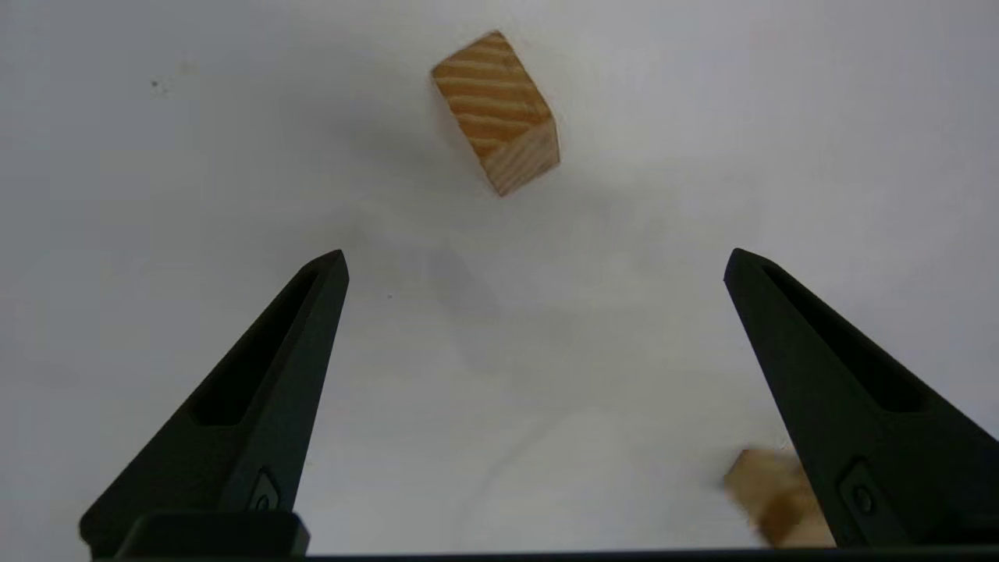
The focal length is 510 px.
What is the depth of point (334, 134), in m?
0.15
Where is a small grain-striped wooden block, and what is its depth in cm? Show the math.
Position in the image: (487, 87)
Edge pixels: (464, 48), (537, 176)
Span in pixels = √((537 − 464)² + (176 − 48)²) = 147 px
Real span ≈ 4.6 cm
Distance from the camera = focal length × real span / span in pixels = 510 × 4.6 / 147 = 16.0 cm
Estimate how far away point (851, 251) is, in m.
0.23
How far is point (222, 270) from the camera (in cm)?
16.7
